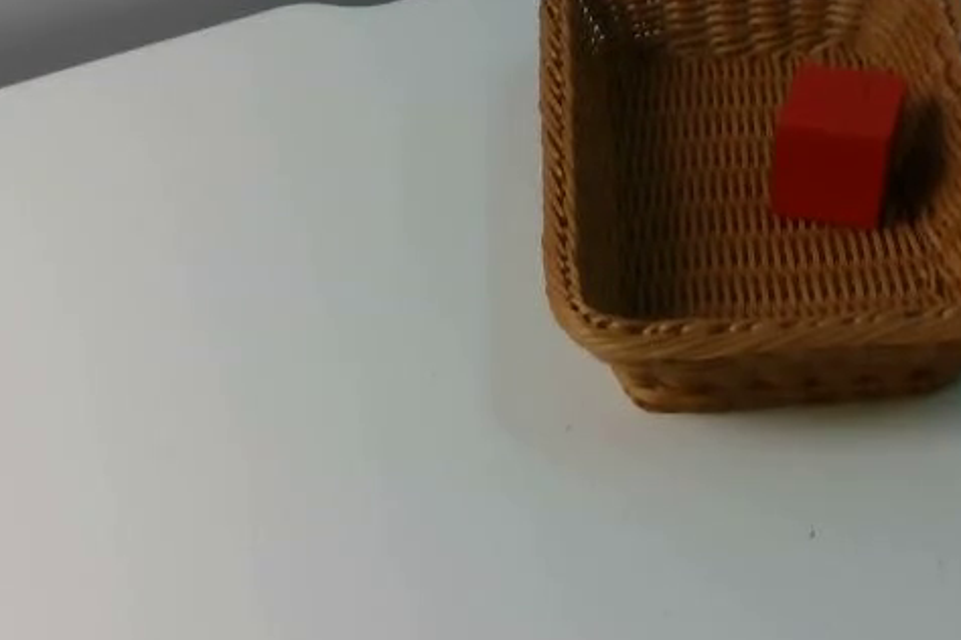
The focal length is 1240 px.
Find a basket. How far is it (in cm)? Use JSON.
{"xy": [554, 158], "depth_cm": 54.2}
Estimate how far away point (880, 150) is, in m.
0.552
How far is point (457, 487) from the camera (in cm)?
50.9
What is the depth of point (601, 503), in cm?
49.9
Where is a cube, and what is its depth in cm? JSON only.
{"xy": [840, 142], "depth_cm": 55.5}
